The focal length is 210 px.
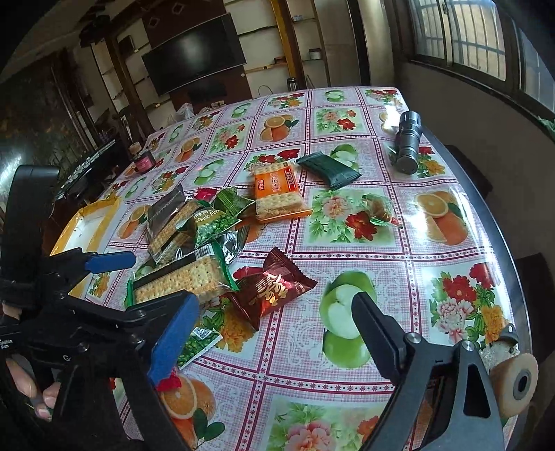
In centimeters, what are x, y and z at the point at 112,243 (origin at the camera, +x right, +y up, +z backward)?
(-30.2, -1.6, -31.3)

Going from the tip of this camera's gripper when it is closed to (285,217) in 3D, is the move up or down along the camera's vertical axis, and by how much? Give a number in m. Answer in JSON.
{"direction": "up", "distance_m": 0.057}

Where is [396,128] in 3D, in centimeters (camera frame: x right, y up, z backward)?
(23.4, 20.3, -32.6)

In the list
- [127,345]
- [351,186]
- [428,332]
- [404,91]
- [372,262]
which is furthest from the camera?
[404,91]

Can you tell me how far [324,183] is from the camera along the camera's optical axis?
0.28 metres

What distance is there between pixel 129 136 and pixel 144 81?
57.24 inches

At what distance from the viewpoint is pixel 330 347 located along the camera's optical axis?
0.476ft

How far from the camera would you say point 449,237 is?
174 millimetres

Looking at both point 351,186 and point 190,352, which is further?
point 351,186

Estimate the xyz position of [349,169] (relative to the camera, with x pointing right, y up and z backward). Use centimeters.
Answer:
(10.4, 9.0, -27.6)

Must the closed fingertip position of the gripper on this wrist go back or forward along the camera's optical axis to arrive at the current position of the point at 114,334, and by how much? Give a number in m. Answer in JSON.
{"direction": "back", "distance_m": 0.058}

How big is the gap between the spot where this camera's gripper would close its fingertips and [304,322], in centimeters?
5.5

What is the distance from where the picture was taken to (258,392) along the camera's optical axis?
131 mm

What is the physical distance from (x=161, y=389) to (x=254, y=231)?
7.92 inches

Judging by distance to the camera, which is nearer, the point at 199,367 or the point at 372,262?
the point at 199,367

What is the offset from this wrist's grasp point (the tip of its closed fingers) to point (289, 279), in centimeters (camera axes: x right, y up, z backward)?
(1.0, 0.0, -3.9)

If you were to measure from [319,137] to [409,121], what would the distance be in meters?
0.17

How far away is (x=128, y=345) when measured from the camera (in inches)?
2.46

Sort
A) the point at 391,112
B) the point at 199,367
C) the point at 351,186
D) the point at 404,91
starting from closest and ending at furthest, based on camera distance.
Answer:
the point at 199,367 → the point at 351,186 → the point at 391,112 → the point at 404,91

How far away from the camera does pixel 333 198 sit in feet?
0.83

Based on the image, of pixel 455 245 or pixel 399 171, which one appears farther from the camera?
pixel 399 171

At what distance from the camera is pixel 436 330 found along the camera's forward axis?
12.5 cm

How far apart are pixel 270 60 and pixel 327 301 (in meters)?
2.45

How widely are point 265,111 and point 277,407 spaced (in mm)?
530

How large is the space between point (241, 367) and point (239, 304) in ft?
0.18

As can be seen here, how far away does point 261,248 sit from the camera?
9.08 inches

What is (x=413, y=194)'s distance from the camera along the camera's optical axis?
0.755 feet
